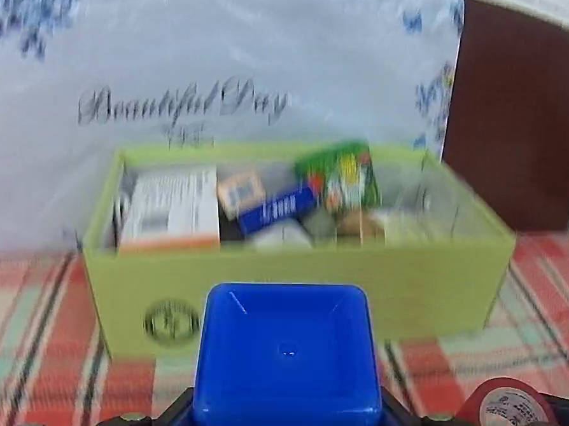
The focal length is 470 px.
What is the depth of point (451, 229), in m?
0.38
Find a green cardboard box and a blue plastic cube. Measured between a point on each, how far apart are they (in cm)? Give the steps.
Green cardboard box: at (424, 288), depth ≈ 30.8 cm
Blue plastic cube: at (286, 389), depth ≈ 12.8 cm
Gap across the image ≈ 9.6 cm
Depth gap = 30.8 - 12.8 = 18.0 cm
Straight-line distance = √(gap across the image² + depth gap²) = √(9.6² + 18.0²) = 20.4 cm
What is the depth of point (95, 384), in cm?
28.7
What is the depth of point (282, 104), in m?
0.38
